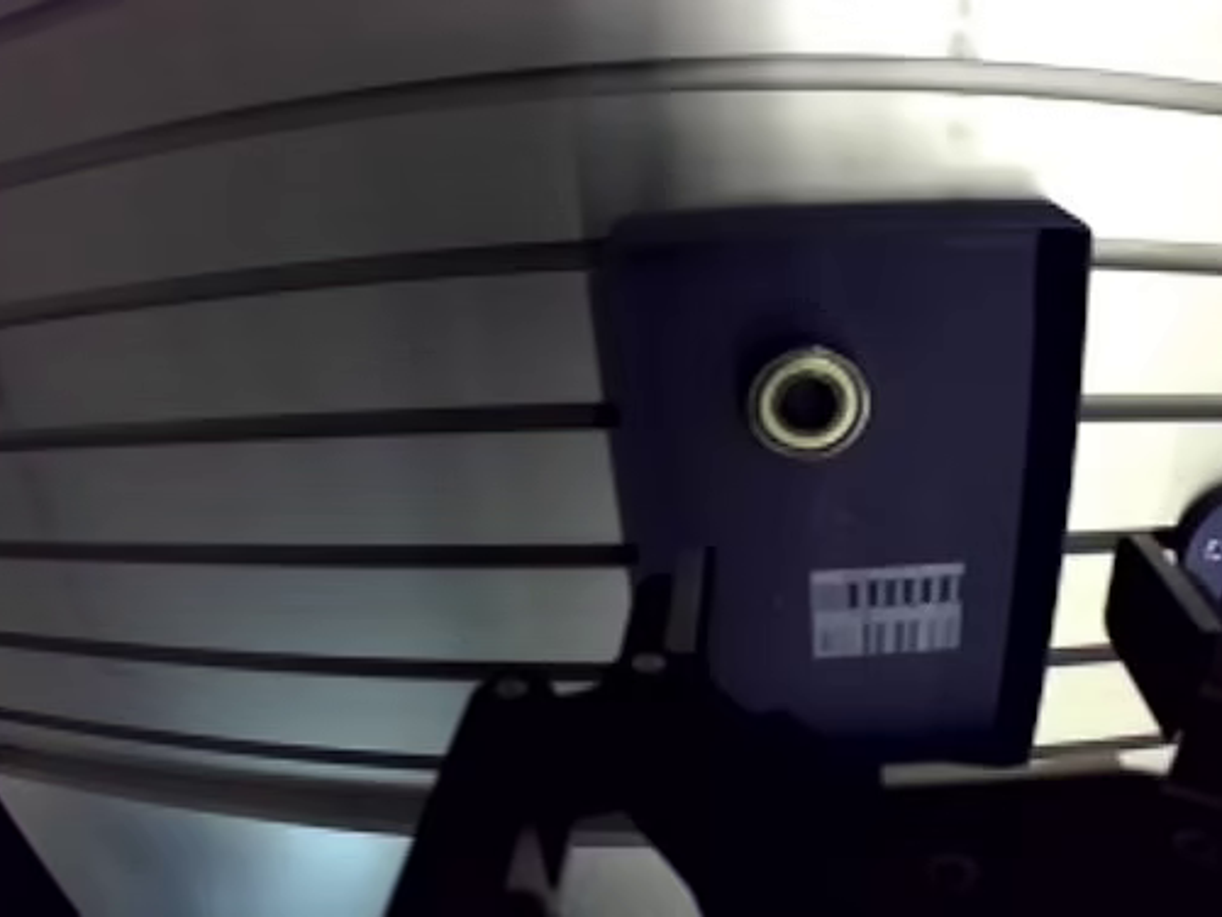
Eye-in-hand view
Report the point-to-point distance between the white barcode label at (x=889, y=610) and the shallow black tray at (x=969, y=342).
approx. 0.095 m
How much does the white barcode label at (x=889, y=610) measure along its longest side?
approx. 0.051 m
I'm trying to tell which is farther from the camera, the shallow black tray at (x=969, y=342) or the white barcode label at (x=889, y=610).
the white barcode label
